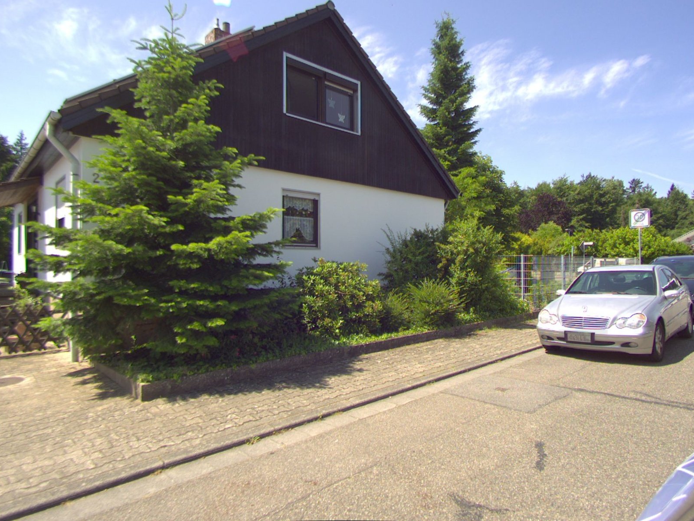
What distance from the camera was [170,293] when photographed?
544 cm

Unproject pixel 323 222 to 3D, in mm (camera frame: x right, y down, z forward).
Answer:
(-543, -878, 10208)

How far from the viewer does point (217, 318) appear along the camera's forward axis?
5.56 m

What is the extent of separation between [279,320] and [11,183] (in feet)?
23.6

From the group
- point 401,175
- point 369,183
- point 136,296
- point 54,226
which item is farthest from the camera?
point 401,175

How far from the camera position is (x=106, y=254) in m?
4.90

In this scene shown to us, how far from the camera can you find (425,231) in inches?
417

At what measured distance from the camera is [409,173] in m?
12.1

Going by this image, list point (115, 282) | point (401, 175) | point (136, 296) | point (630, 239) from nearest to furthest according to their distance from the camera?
point (136, 296)
point (115, 282)
point (401, 175)
point (630, 239)

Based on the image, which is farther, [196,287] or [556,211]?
[556,211]

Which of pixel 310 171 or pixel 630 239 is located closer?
pixel 310 171

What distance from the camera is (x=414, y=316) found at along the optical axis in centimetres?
876

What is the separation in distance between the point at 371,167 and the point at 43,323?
784 centimetres

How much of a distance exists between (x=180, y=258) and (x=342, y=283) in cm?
330

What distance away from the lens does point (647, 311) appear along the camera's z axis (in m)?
6.38

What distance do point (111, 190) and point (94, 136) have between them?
122 centimetres

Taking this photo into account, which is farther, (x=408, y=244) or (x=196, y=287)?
(x=408, y=244)

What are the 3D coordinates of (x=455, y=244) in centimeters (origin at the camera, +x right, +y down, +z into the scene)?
(251, -35, 993)

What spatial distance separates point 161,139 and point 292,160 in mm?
4002

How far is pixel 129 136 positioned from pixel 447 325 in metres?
6.31

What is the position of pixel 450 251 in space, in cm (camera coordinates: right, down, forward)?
(238, -21, 992)

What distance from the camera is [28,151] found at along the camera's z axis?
8387 mm

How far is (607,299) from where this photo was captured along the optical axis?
22.9 feet
